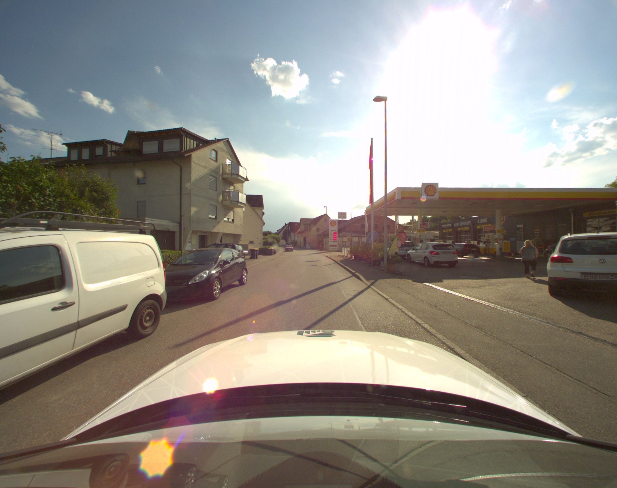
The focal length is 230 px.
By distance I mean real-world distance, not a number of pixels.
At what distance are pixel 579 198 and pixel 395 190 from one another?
13.6m

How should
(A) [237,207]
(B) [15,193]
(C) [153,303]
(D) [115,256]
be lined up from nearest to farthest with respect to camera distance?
(D) [115,256] → (C) [153,303] → (B) [15,193] → (A) [237,207]

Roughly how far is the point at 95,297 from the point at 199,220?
18.9m

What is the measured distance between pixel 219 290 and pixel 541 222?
30.1 m

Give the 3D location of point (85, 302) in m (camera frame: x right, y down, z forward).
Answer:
(-2.81, 0.73, 2.86)

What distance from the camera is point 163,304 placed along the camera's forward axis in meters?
4.36

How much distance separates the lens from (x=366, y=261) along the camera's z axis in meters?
15.7

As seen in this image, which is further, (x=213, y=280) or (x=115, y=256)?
(x=213, y=280)

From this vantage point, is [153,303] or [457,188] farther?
[457,188]

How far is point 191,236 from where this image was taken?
68.1 ft

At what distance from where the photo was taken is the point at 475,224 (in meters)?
31.8

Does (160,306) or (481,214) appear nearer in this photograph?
(160,306)

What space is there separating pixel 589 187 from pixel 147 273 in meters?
27.1

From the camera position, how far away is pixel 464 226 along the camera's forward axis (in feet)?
112

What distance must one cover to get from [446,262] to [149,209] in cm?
2342

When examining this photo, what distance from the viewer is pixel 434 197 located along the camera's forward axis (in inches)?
654

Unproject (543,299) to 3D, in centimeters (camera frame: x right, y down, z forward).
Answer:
(580, 142, 580)

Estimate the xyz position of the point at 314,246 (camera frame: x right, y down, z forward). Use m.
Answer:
(0.49, 1.14, 72.17)

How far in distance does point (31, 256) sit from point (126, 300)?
119 cm

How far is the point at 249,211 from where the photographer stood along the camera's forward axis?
38.6 metres

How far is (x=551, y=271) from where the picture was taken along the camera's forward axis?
599 centimetres

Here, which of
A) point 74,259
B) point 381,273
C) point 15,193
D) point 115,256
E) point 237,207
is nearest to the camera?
point 74,259

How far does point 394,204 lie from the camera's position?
65.4ft
